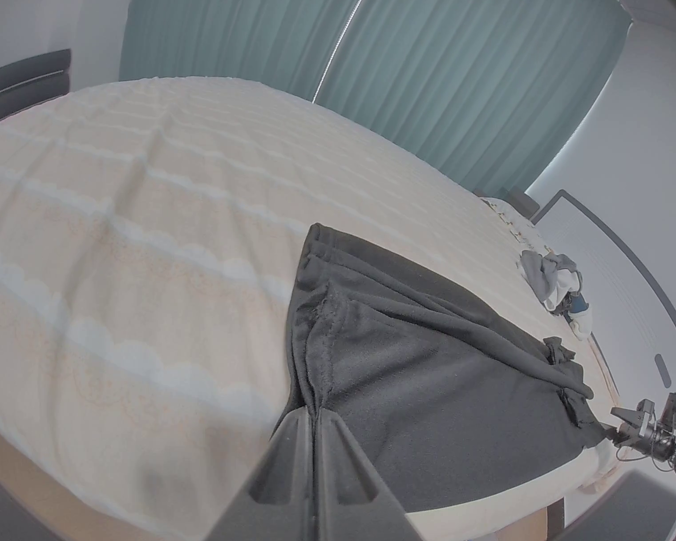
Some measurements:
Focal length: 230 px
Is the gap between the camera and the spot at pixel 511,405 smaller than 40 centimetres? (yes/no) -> Yes.
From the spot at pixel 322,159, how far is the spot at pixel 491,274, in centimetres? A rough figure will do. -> ~36 centimetres.
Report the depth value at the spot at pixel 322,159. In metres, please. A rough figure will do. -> ~0.37 metres.
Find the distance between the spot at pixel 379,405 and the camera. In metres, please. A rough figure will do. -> ~0.11 metres.
